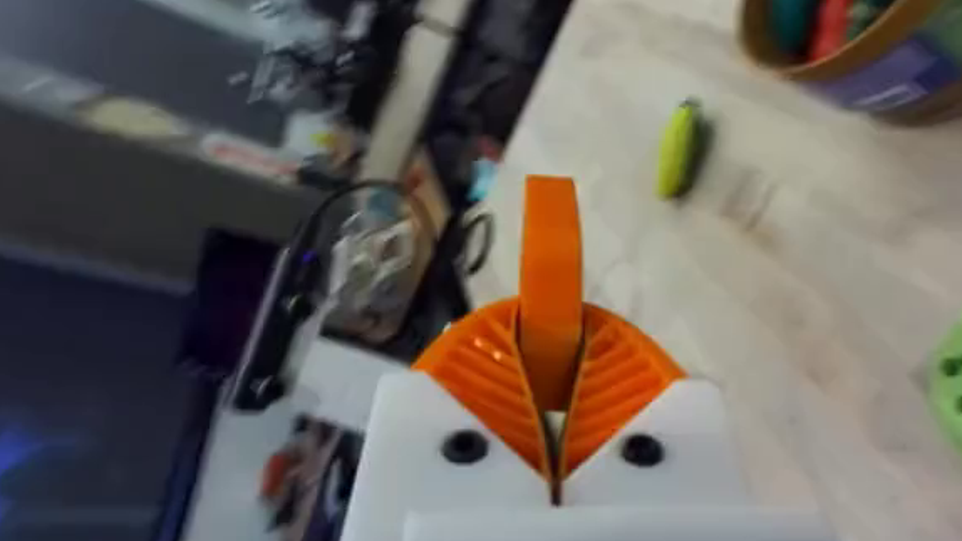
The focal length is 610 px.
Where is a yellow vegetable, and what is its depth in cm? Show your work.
Position in the image: (677, 149)
Edge pixels: (673, 199), (693, 97)
Apparent span = sqrt((693 - 673)^2 + (199 - 97)^2) = 104 px
Real span ≈ 9.2 cm
Depth = focal length * real span / apparent span = 610 * 9.2 / 104 = 54.0 cm
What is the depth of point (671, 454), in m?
0.136
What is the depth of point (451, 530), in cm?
10.5
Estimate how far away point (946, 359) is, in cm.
30.0
